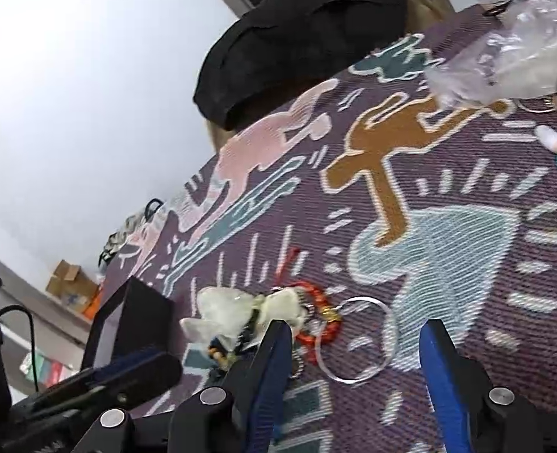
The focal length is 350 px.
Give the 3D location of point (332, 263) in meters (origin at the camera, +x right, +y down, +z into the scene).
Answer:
(0.038, 0.026, 0.246)

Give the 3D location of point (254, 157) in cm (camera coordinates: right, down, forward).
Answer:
(-3.5, -9.4, 47.7)

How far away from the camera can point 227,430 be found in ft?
0.24

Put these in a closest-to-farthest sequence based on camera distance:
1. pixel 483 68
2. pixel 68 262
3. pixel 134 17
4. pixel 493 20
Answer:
pixel 483 68
pixel 493 20
pixel 134 17
pixel 68 262

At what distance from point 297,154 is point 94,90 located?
174.4 centimetres

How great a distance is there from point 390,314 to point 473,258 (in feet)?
0.18

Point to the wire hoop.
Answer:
(354, 338)

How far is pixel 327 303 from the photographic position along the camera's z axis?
22.0 centimetres

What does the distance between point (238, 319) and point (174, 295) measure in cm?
18.4

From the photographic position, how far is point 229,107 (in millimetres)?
627

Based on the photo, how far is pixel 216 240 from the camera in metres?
0.40

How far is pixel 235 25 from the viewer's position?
668 millimetres

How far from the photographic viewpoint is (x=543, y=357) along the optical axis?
0.11 m

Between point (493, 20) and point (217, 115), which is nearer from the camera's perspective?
point (493, 20)

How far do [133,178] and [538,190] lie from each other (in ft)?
6.88

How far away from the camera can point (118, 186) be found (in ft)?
6.55

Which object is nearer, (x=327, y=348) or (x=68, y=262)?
(x=327, y=348)

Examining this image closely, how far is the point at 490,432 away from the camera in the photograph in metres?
0.06
